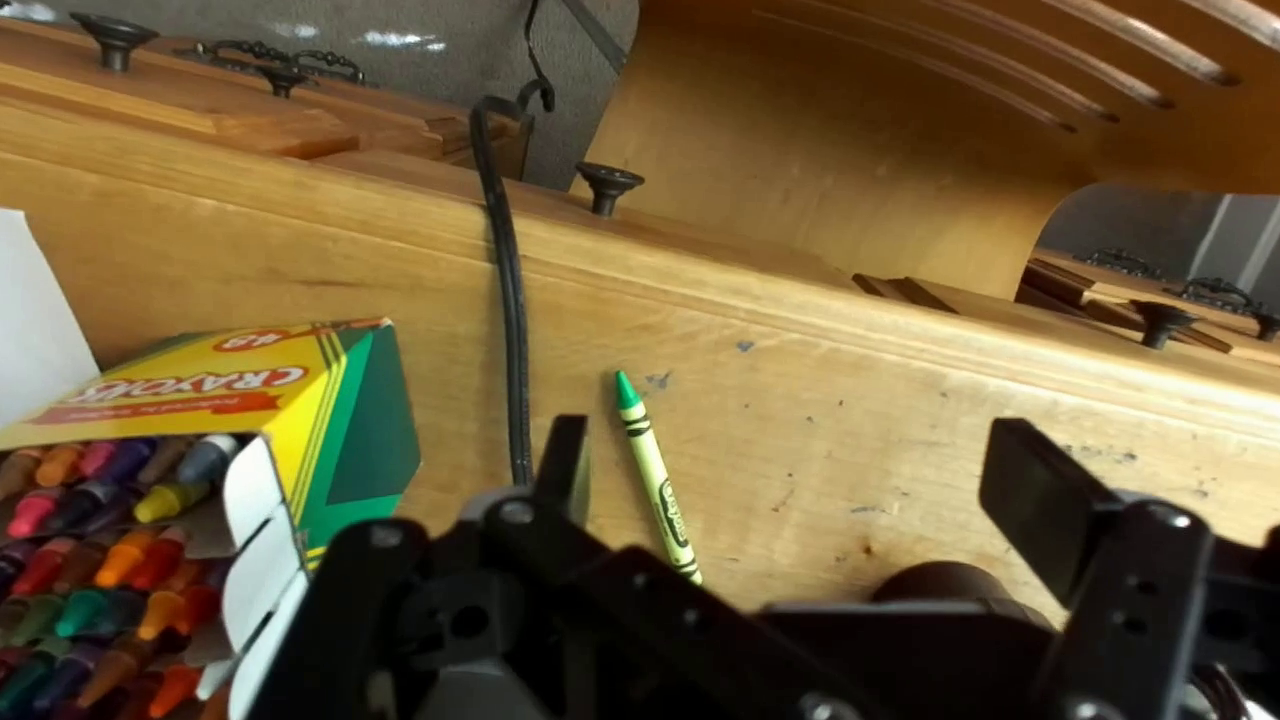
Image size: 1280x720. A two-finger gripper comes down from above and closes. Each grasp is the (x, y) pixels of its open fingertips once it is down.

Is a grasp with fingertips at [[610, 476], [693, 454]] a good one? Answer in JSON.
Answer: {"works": true}

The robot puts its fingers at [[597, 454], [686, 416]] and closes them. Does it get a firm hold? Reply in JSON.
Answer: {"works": true}

